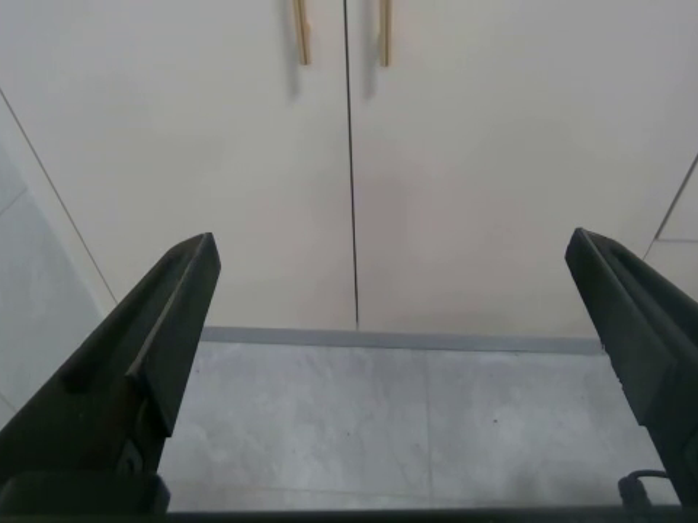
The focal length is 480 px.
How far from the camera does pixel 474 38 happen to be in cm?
47.9

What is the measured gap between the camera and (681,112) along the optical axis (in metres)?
0.513

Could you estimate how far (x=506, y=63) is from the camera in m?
0.493

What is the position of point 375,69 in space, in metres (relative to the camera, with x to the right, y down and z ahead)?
(0.029, -0.206, 0.509)

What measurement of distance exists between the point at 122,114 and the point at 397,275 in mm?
417

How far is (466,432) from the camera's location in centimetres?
78.2

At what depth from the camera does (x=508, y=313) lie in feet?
2.468

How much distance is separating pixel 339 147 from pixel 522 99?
214mm

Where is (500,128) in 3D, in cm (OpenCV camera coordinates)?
(17.4, -15.3, 54.2)

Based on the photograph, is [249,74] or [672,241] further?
[672,241]

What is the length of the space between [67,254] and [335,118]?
1.568ft

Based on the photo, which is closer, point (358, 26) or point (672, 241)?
point (358, 26)

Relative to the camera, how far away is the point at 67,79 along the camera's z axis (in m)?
0.546

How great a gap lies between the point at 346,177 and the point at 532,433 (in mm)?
526

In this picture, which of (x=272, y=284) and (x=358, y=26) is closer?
(x=358, y=26)

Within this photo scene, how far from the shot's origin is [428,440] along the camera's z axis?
0.774 metres

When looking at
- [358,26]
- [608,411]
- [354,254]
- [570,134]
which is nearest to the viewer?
[358,26]

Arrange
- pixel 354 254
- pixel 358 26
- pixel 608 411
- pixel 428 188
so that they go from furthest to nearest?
pixel 608 411 → pixel 354 254 → pixel 428 188 → pixel 358 26

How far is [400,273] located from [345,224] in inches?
4.79

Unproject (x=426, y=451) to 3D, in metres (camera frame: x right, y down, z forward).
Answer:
(0.125, 0.306, 0.763)

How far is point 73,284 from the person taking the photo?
750 mm

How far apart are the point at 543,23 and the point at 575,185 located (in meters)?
0.205

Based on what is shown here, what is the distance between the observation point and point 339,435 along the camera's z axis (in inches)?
30.94
